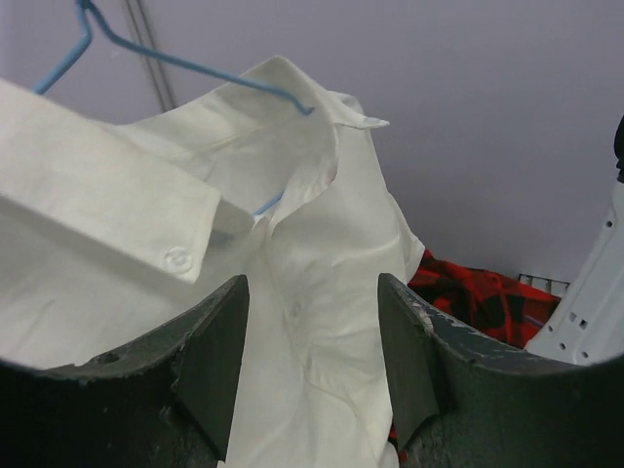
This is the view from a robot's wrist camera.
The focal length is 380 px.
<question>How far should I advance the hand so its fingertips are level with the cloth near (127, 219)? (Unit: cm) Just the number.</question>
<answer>2.4</answer>
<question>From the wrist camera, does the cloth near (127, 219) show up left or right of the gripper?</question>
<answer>left</answer>
